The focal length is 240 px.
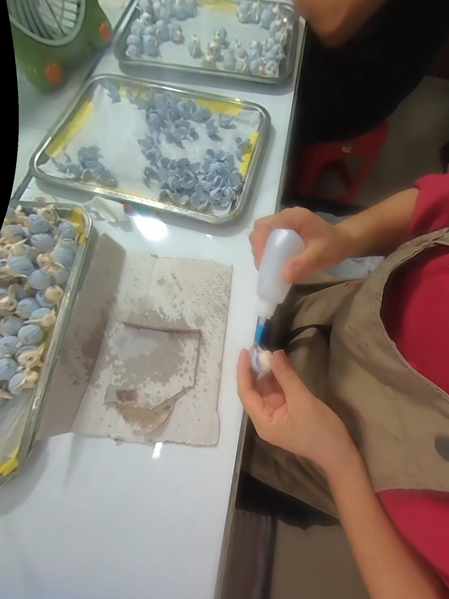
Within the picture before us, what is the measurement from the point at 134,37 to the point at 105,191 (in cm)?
37.1

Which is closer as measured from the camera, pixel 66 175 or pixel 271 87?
pixel 66 175

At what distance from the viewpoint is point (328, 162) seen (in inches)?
40.18

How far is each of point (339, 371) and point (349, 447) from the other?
0.243 feet

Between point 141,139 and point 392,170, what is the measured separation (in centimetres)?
164.7

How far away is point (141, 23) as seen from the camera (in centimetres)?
48.6

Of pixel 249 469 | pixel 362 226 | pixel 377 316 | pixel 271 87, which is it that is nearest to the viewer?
pixel 377 316

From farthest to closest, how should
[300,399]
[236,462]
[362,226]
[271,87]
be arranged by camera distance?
[271,87], [362,226], [236,462], [300,399]

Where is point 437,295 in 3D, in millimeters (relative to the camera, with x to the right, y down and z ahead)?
(186, -4, 208)

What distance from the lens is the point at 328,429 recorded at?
0.694 ft

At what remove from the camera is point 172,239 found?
36.8cm

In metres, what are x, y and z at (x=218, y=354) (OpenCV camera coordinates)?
(-0.007, 0.070, 0.301)

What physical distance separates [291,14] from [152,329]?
0.713 m

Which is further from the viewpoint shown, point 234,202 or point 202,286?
point 234,202

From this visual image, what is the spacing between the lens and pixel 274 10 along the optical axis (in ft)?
1.640

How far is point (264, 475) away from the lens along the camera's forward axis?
0.358 meters

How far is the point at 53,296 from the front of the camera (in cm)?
30.7

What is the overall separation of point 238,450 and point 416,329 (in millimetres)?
226

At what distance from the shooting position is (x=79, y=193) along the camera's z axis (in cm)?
37.3

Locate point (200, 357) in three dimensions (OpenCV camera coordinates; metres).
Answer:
(-0.030, 0.073, 0.300)

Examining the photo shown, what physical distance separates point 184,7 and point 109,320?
697 millimetres

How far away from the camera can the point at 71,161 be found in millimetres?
392

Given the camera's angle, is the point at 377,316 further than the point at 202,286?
No
